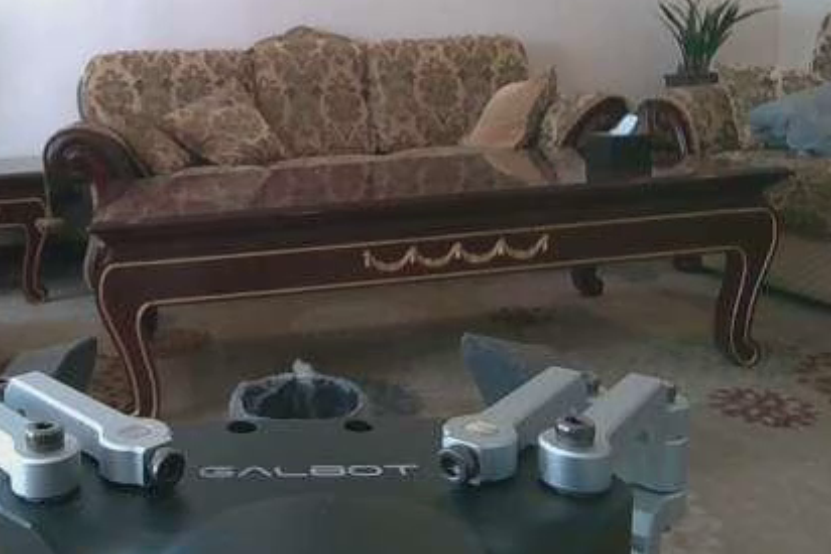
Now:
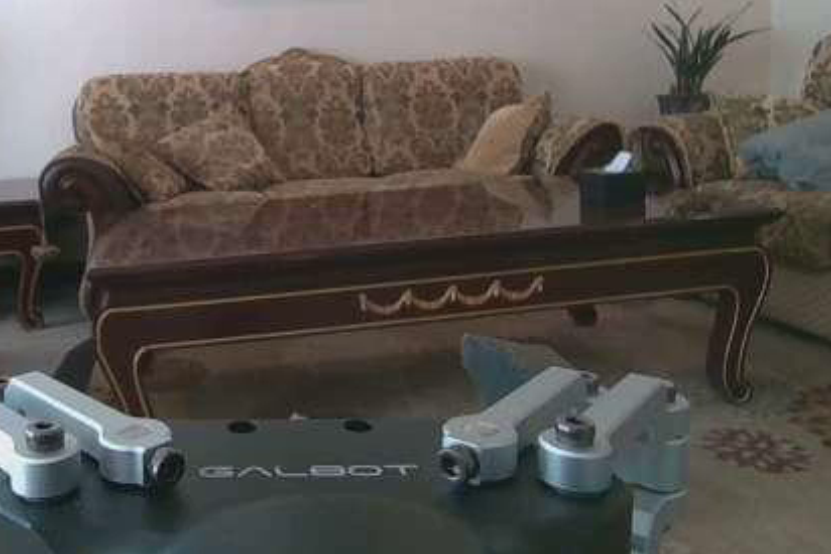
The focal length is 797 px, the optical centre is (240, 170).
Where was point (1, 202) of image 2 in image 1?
[4, 174]
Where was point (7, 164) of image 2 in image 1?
[11, 142]
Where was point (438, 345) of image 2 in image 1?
[442, 314]
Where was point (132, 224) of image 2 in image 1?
[136, 196]
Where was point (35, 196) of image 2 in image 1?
[39, 168]
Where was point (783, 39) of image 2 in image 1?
[791, 18]
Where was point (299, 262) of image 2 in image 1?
[303, 218]
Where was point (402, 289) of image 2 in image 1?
[406, 246]
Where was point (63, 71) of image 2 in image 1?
[68, 49]
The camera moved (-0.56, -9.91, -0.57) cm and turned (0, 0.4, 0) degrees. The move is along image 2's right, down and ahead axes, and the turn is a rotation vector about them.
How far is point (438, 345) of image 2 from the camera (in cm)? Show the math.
In image 1: (442, 314)
Lens distortion: small
With the camera's turn undone = (442, 314) rotated by (0, -0.4, 0) degrees = (436, 314)
Shift in y = 314 - 345 = -31 px
Pixels from centre = 314 - 170 = 144 px
Depth = (focal length × move down - pixels from centre × move ahead) / shift = (797 × (-9.91) - 144 × (-0.57)) / (-31) = (-7898.27 - (-82.08)) / (-31) = -7816.19 / (-31) = 252.1 cm
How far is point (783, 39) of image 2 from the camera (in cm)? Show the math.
In image 1: (791, 18)
Lens distortion: small
With the camera's turn undone = (791, 18) rotated by (0, -0.4, 0) degrees = (783, 19)
Shift in y = 19 - 39 = -20 px
Pixels from centre = 19 - 170 = -151 px
Depth = (focal length × move down - pixels from centre × move ahead) / shift = (797 × (-9.91) - (-151) × (-0.57)) / (-20) = (-7898.27 - 86.07) / (-20) = -7984.34 / (-20) = 399.2 cm
